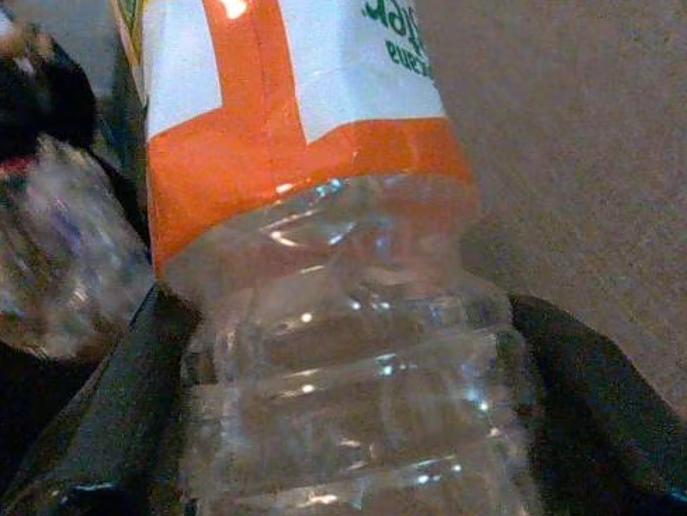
| depth reading for the point at (280, 214) | 7.2 cm |
| straight-line distance the point at (294, 177) to the point at (257, 200) | 0.5 cm |
| the point at (183, 412) / the point at (280, 214) distance | 2.9 cm |
